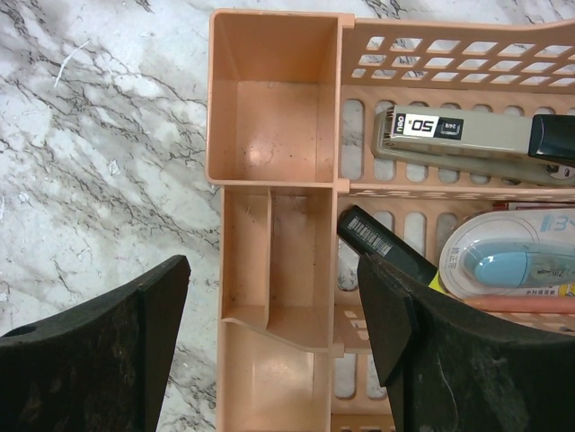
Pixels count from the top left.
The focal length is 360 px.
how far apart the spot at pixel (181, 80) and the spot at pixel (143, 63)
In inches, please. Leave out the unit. 1.2
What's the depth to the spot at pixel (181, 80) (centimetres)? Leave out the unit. 25.5
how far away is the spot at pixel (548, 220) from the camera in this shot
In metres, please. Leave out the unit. 0.232
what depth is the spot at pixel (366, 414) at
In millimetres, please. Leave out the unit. 256
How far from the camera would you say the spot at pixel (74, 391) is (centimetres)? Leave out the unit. 6.6
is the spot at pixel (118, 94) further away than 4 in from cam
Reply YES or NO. YES
